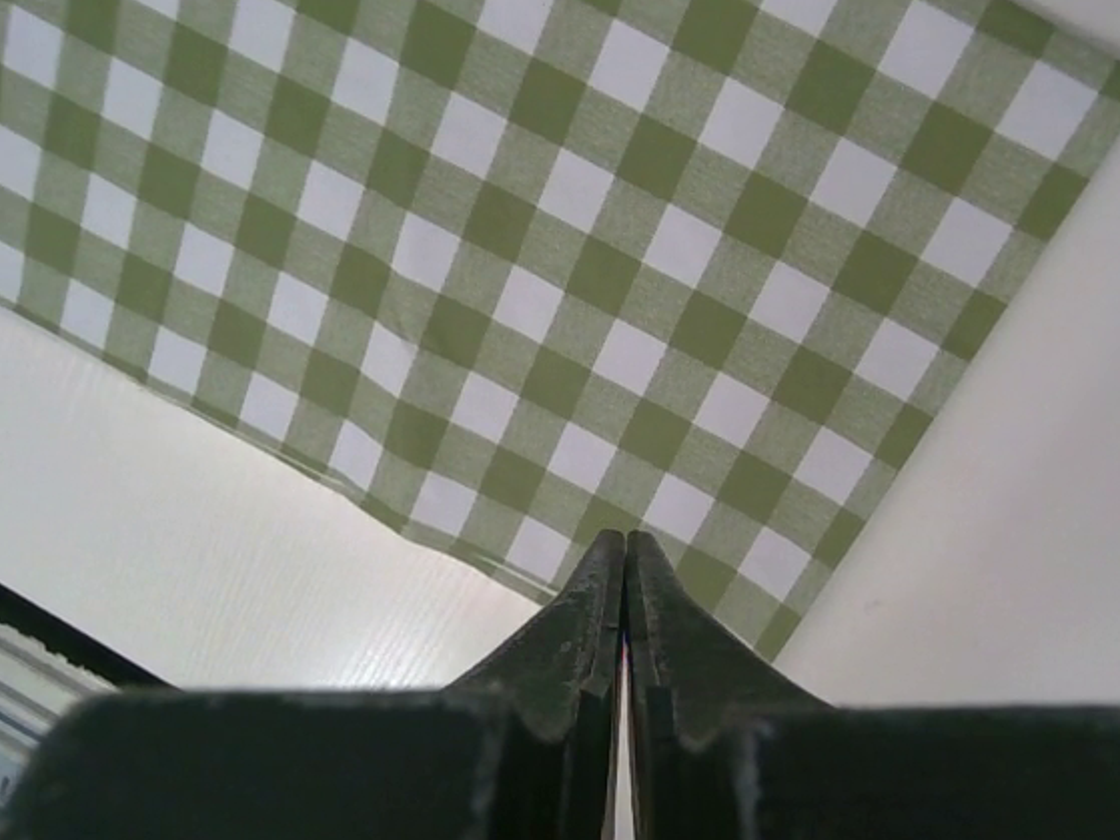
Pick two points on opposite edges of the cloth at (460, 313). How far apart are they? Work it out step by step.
Physical span ~ 43.8 cm
Edges: (21, 313), (1000, 313)
Span in the image = 1000 - 21 = 979 px
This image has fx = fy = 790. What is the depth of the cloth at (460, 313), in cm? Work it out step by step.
Depth = focal length * physical span / span in the image = 790 * 43.8 / 979 = 35.3 cm
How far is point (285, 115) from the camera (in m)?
0.320
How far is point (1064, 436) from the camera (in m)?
0.312
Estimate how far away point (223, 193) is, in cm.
33.5
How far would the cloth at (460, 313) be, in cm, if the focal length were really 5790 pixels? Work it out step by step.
Depth = focal length * physical span / span in the image = 5790 * 43.8 / 979 = 259.0 cm
